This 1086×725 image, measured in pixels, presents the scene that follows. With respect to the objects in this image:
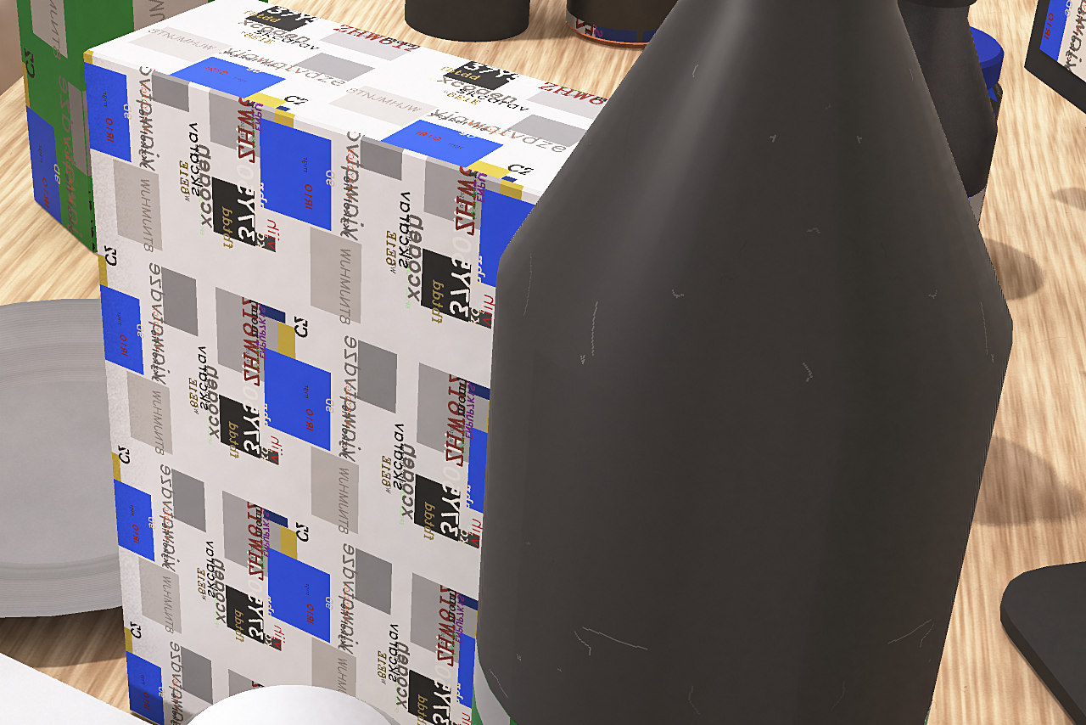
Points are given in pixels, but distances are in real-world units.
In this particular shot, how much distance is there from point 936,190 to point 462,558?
0.196 metres

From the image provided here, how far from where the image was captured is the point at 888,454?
0.275 m

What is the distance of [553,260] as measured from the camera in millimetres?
286

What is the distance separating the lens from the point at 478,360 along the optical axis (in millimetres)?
410

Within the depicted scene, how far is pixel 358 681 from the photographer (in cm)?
48.0

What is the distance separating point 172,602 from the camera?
1.671ft

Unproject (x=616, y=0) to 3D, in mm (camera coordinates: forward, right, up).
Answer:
(1049, 43, 213)

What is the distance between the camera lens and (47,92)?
0.791 meters

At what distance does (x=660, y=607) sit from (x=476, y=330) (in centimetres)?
13.2

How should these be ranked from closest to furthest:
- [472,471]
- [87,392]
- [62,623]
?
[472,471], [62,623], [87,392]

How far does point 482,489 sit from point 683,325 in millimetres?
165

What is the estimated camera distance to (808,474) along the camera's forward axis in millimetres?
273

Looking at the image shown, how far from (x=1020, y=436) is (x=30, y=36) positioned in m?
0.458

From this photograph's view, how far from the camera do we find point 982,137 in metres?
0.620

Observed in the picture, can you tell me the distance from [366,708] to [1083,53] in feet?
1.430

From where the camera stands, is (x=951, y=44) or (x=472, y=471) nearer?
(x=472, y=471)

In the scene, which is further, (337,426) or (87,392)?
(87,392)

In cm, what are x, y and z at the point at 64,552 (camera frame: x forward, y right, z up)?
(60.3, -16.2, -6.4)

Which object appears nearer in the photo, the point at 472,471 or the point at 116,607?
the point at 472,471

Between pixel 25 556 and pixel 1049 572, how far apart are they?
1.148ft

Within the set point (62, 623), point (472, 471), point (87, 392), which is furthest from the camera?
point (87, 392)

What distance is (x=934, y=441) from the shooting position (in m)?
0.279

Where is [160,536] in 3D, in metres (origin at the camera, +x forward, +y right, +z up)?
(0.500, -0.107, -0.049)
